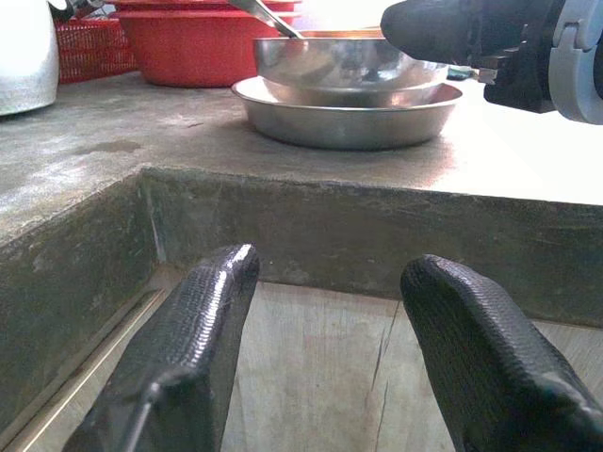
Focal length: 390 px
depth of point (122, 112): 38 cm
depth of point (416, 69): 24 cm
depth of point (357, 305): 27 cm
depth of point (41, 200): 19 cm
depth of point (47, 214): 18 cm
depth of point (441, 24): 18 cm
